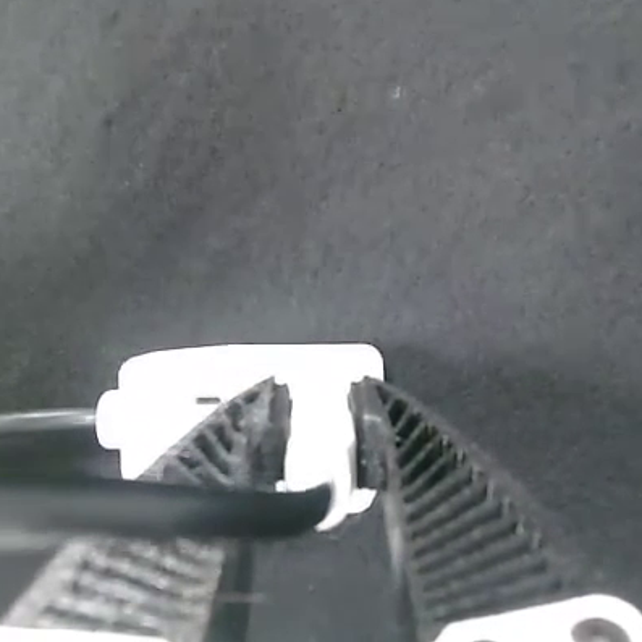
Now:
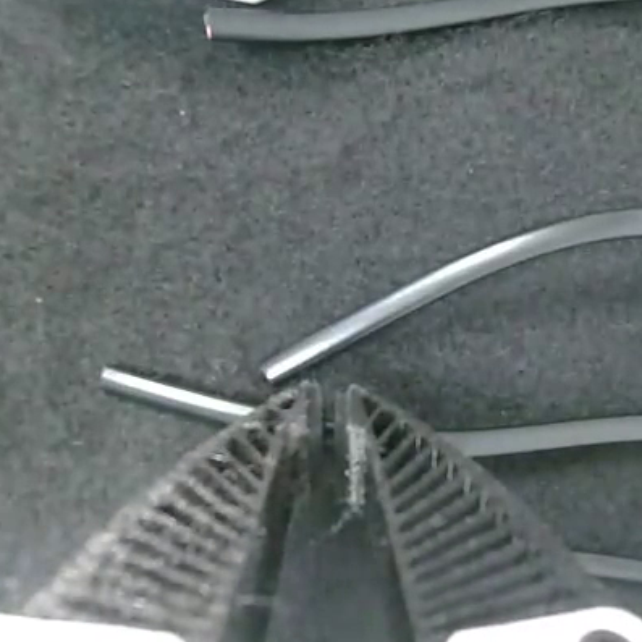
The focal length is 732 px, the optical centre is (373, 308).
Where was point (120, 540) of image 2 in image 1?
on the gripper
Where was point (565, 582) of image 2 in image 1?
on the gripper
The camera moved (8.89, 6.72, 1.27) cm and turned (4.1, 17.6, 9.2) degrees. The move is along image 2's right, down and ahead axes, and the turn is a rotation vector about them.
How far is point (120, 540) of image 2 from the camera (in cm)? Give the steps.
In image 1: it moves with the camera, so can't triangulate
Depth by eye ≈ 9.1 cm
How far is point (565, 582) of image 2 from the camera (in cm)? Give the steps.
In image 1: it moves with the camera, so can't triangulate
Depth by eye ≈ 8.7 cm
